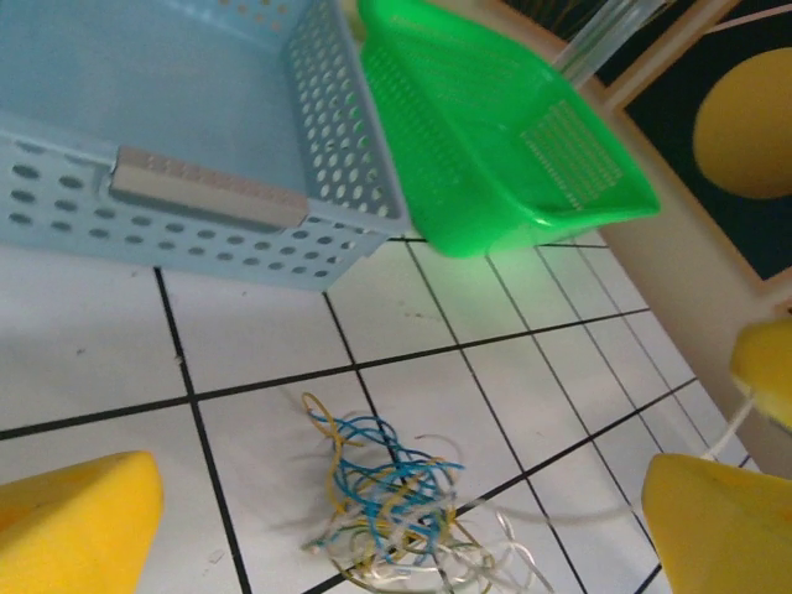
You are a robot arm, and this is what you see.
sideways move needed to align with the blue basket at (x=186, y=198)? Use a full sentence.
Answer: I need to move sideways to line up with the blue basket at (x=186, y=198), and the move is 8.7 cm to the left.
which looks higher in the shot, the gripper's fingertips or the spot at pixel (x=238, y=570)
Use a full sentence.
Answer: In the shot, the gripper's fingertips appear higher than the spot at pixel (x=238, y=570).
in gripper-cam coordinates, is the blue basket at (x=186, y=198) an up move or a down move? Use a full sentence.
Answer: In this camera frame, the fingers aim at the blue basket at (x=186, y=198) once they move up.
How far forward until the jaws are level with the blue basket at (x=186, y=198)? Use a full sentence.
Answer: The remaining forward travel before the fingers are even with the blue basket at (x=186, y=198) is 12.7 cm.
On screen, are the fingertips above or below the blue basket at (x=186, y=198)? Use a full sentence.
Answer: The fingertips appear below the blue basket at (x=186, y=198) in the photo.
